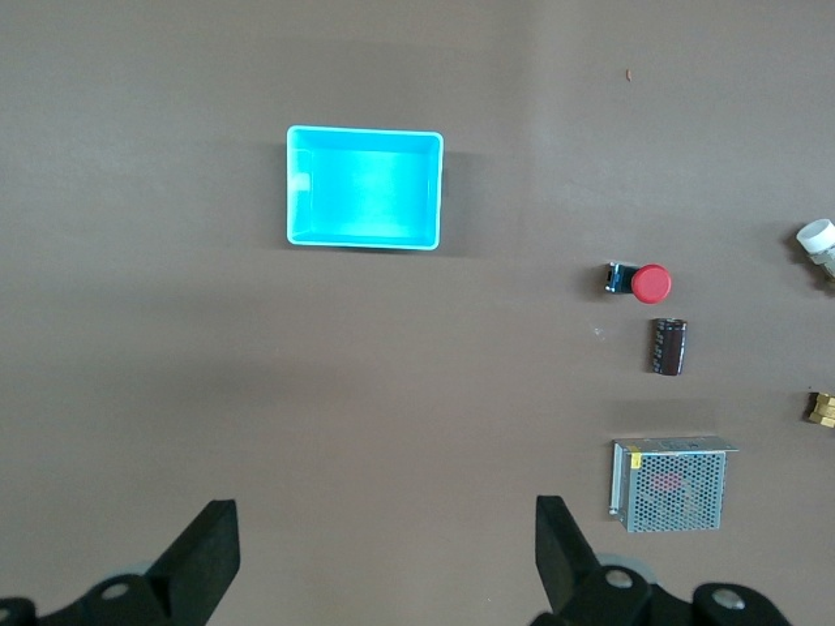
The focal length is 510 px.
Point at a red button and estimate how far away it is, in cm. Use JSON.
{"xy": [650, 281], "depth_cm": 48.8}
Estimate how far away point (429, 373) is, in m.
0.577
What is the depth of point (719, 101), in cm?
53.4
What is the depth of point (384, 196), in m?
0.543
